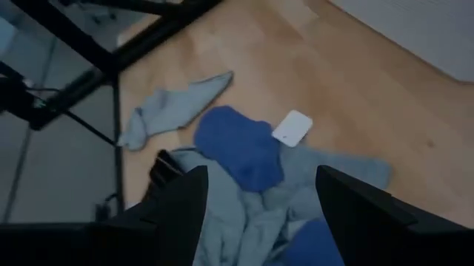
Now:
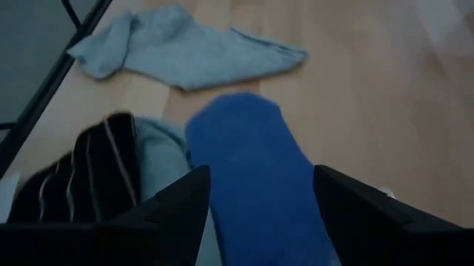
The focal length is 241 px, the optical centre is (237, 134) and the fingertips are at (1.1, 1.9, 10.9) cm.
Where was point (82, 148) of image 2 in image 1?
[154, 177]
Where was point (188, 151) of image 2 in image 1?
[200, 151]
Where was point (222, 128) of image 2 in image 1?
[210, 131]
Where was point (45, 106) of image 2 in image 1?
[123, 176]
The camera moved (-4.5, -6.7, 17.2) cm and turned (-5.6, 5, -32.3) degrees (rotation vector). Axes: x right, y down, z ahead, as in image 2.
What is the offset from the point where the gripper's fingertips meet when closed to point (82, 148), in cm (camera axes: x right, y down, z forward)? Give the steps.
In image 1: (154, 177)
Lens distortion: small
With the camera's turn undone = (154, 177) rotated by (5.6, -5, 32.3) degrees = (127, 97)
Shift in y = 97 - 148 = -51 px
Pixels from centre = 97 - 134 = -37 px
Depth = (focal length * move down - pixels from centre * move ahead) / shift = (241 * (-6.7) - (-37) * 17.2) / (-51) = (-1614.7 - (-636.4)) / (-51) = -978.3 / (-51) = 19.2 cm
Right of the camera = (x - centre x) * depth / focal length = (82 - 237) * 19.2 / 241 = -12.3 cm
Down from the camera = (y - centre y) * depth / focal length = (148 - 134) * 19.2 / 241 = 1.1 cm
From the fingertips = (right, down, depth) - fingertips = (-12.3, 1.1, 19.2) - (1.1, 1.9, 10.9) = (-13.4, -0.8, 8.3) cm
Between the fingers? no
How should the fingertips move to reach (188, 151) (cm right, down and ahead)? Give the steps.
In image 1: (200, 151)
Lens distortion: small
With the camera's turn undone = (200, 151) rotated by (5.6, -5, 32.3) degrees = (182, 100)
Shift in y = 100 - 151 = -51 px
Pixels from centre = 100 - 134 = -34 px
Depth = (focal length * move down - pixels from centre * move ahead) / shift = (241 * (-6.7) - (-34) * 17.2) / (-51) = (-1614.7 - (-584.8)) / (-51) = -1029.9 / (-51) = 20.2 cm
Right of the camera = (x - centre x) * depth / focal length = (188 - 237) * 20.2 / 241 = -4.1 cm
Down from the camera = (y - centre y) * depth / focal length = (151 - 134) * 20.2 / 241 = 1.4 cm
From the fingertips = (right, down, depth) - fingertips = (-4.1, 1.4, 20.2) - (1.1, 1.9, 10.9) = (-5.2, -0.5, 9.3) cm
Between the fingers? no
